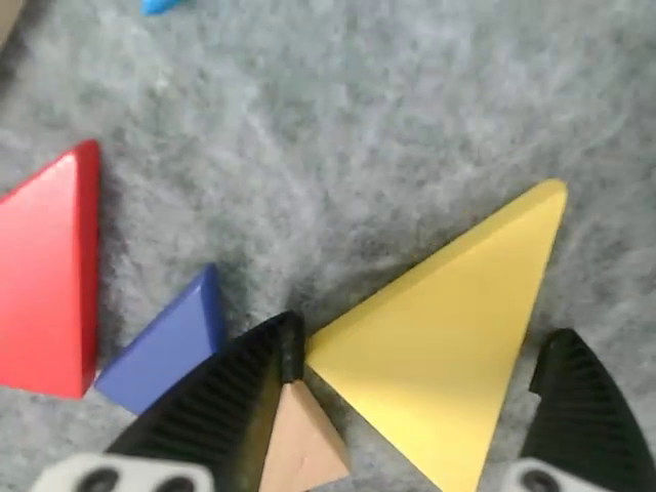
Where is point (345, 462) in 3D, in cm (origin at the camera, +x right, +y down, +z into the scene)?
(0.2, 6.0, 12.9)

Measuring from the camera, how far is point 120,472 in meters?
0.070

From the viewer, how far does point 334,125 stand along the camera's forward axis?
93 millimetres

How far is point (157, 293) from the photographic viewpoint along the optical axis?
0.113 metres

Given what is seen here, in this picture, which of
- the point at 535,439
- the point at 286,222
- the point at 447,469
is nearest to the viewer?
the point at 535,439

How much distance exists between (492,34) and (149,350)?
0.328 feet

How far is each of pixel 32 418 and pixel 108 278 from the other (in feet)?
0.193

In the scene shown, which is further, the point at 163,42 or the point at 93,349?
the point at 93,349

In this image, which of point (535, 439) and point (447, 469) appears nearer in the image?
point (535, 439)

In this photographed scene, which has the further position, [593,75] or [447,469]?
[447,469]

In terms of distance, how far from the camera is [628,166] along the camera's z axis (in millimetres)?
95

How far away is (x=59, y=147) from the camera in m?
0.097

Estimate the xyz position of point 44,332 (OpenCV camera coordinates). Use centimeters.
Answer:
(-6.9, 2.0, 10.8)

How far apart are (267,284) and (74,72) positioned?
0.193 feet

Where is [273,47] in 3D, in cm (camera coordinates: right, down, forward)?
(-1.2, -3.7, 8.7)

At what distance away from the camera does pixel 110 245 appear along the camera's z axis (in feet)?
0.351

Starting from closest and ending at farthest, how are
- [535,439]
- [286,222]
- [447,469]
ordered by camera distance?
[535,439] < [286,222] < [447,469]

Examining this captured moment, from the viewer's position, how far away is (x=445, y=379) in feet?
0.365

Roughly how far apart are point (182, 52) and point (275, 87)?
1.8cm

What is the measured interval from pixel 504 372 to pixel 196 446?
70mm

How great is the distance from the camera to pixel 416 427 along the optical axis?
11.8 centimetres

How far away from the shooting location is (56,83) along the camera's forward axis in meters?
0.091
